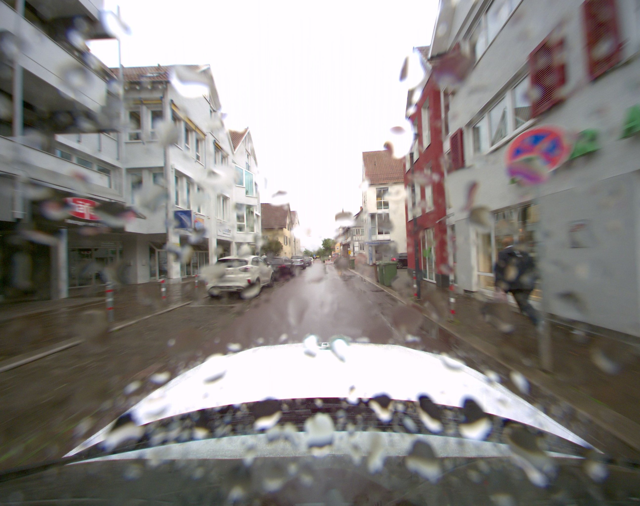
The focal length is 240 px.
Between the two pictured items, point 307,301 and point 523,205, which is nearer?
point 523,205

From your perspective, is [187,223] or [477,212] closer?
[477,212]

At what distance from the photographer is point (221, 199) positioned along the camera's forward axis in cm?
1930

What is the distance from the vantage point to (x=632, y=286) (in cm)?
322

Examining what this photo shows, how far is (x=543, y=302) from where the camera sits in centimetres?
466

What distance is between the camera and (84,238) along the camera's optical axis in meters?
13.0

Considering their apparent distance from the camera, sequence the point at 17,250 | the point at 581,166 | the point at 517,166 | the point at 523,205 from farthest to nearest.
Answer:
1. the point at 17,250
2. the point at 523,205
3. the point at 581,166
4. the point at 517,166

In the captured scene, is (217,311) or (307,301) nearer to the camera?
(307,301)

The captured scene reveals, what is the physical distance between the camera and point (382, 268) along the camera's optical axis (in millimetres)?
11282

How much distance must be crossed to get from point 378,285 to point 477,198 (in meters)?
5.41

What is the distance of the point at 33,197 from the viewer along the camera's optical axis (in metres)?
6.09

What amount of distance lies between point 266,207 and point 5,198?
37720mm

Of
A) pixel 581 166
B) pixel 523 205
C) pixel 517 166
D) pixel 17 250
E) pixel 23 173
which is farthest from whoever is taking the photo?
pixel 17 250

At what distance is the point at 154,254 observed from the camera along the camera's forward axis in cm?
1550

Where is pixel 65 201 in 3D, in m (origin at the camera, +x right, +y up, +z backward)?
(-7.27, 1.39, -6.71)

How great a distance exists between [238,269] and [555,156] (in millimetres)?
8135

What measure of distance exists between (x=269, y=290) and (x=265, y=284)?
33cm

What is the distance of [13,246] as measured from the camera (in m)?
12.3

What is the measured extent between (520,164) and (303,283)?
10330 mm

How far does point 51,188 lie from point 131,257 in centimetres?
820

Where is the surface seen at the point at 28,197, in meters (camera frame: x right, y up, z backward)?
(-7.40, 1.35, -5.99)

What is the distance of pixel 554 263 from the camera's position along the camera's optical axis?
4.38 meters

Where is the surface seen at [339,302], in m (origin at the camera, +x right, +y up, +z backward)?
(0.45, -1.54, -7.35)
